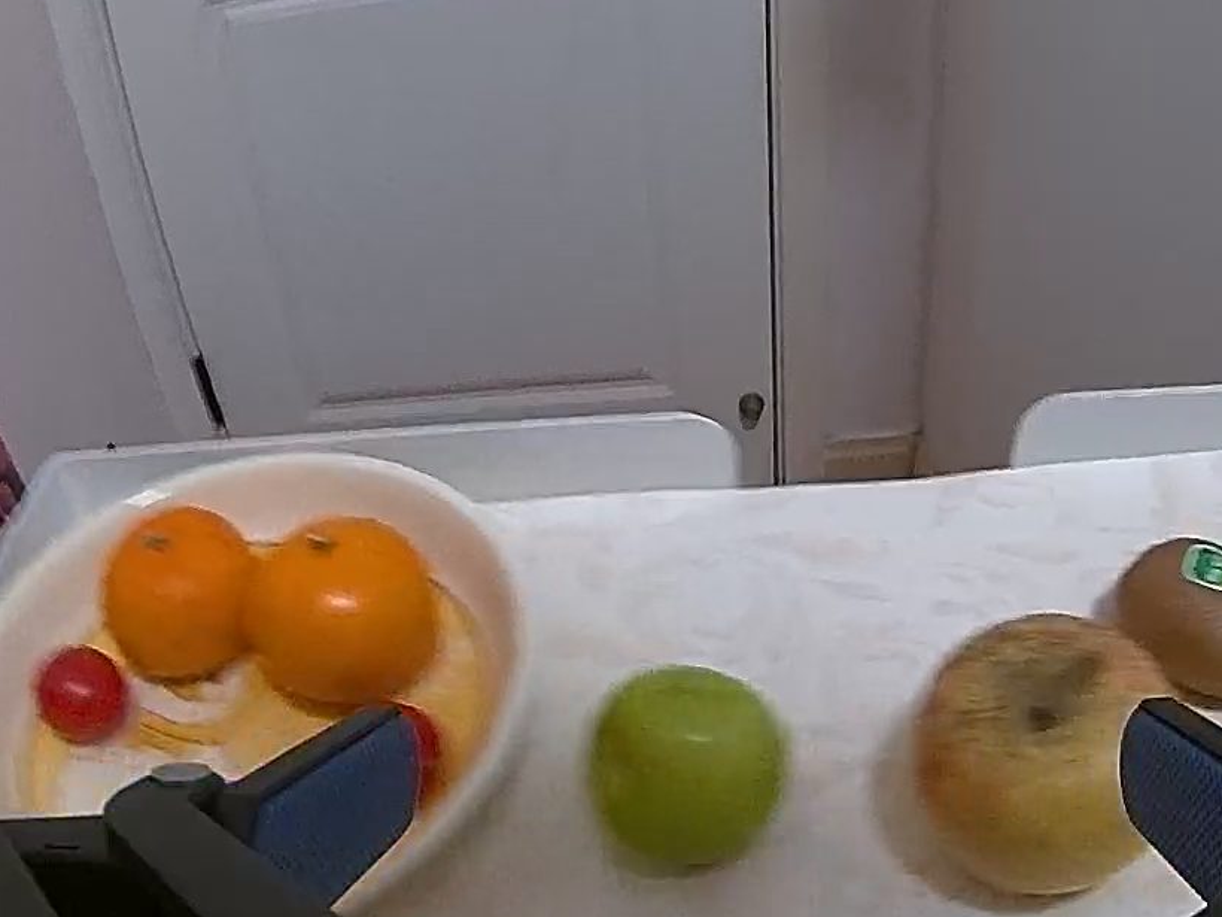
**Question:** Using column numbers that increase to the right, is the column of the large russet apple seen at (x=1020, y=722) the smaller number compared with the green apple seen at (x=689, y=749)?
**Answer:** no

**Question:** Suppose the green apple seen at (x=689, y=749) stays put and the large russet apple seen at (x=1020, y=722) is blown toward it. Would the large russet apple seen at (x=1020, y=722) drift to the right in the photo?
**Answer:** no

